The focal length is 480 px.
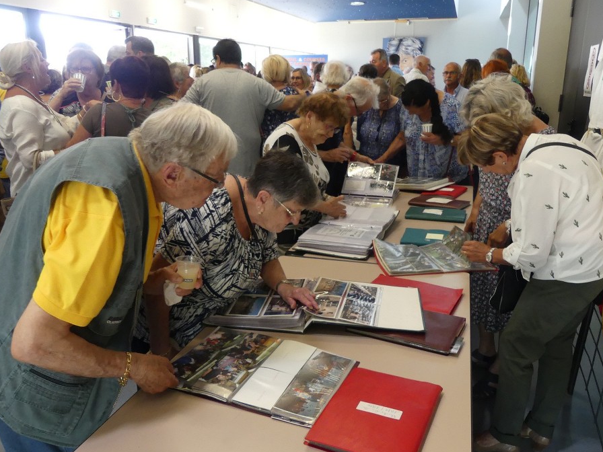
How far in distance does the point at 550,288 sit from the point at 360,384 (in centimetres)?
90

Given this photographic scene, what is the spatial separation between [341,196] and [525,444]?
1.40 m

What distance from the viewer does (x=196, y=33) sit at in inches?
358

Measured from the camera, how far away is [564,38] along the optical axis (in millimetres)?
4363

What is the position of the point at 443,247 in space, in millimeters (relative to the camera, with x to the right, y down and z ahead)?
(605, 91, 2057)

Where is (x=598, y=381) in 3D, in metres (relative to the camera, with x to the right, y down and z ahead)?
(1.54, 0.81, 2.50)

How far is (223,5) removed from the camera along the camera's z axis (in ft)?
32.3

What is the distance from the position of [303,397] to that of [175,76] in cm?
366

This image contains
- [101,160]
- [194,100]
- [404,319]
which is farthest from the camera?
[194,100]

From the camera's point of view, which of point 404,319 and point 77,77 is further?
point 77,77

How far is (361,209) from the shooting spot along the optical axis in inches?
101

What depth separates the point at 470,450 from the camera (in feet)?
3.16

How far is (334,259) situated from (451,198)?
3.78ft

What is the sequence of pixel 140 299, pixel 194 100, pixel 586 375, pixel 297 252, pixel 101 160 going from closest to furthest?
pixel 101 160
pixel 140 299
pixel 297 252
pixel 586 375
pixel 194 100

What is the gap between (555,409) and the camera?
6.37 ft

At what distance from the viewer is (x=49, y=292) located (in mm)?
855

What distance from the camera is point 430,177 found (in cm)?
331

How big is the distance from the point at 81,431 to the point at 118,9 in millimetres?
7378

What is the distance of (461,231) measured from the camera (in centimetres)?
212

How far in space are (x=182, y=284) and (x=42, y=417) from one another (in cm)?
42

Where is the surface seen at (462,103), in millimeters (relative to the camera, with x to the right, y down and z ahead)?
(742, -562, 2222)

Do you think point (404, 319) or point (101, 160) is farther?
point (404, 319)
